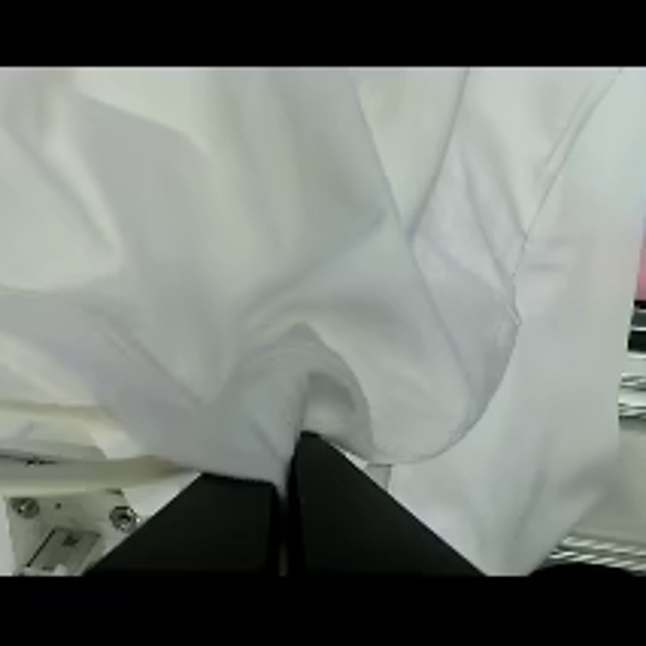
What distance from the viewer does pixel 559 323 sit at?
1.206ft

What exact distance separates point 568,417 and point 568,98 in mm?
169

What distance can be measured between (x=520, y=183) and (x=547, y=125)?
0.026m

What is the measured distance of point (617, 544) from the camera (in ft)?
1.359

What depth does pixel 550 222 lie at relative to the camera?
0.343 meters

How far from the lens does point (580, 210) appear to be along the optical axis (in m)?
0.342

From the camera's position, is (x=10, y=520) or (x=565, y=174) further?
(x=10, y=520)

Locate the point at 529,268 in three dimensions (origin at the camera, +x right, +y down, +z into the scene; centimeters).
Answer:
(10.1, -2.7, 35.1)

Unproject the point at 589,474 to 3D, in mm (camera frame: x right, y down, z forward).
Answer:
(151, 86, 402)

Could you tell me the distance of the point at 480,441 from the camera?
0.405m

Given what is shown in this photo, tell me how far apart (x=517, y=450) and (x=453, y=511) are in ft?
0.184

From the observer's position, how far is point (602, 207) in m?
0.342

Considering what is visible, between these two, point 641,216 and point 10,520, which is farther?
point 10,520

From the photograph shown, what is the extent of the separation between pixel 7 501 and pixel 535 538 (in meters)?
0.354

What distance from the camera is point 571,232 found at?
0.347 m

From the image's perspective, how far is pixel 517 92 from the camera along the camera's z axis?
0.307 m

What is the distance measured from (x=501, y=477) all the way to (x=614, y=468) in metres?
0.060

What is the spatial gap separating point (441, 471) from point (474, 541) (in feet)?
0.170

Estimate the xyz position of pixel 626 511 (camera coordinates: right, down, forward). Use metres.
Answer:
(0.173, 0.108, 0.406)

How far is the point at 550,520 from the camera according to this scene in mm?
415
